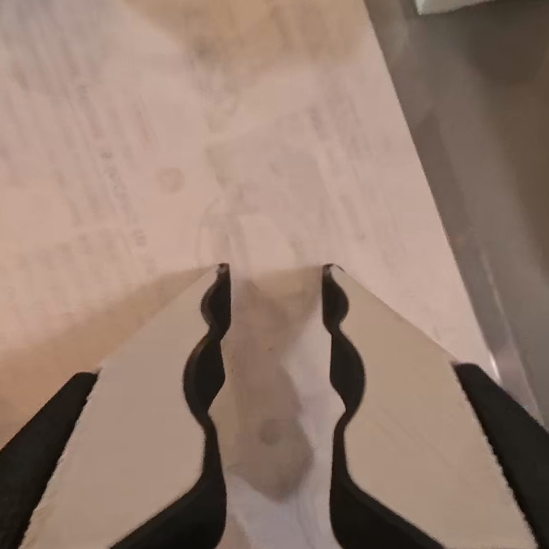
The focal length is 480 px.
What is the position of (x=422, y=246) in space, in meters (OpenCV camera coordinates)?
(0.050, -0.008, 0.159)

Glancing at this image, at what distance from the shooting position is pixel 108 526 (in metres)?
0.063

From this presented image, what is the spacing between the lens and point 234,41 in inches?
6.35

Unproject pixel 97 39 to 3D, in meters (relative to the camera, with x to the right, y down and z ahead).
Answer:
(-0.057, -0.074, 0.163)

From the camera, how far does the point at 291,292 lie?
0.161 m

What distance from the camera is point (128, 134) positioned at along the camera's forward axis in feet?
0.532

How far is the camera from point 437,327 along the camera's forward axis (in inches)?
6.24

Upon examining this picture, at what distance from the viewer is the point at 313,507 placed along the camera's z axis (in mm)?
159

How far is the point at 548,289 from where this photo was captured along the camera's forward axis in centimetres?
15.6

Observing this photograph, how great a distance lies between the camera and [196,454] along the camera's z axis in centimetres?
7.4

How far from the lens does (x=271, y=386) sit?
160 millimetres
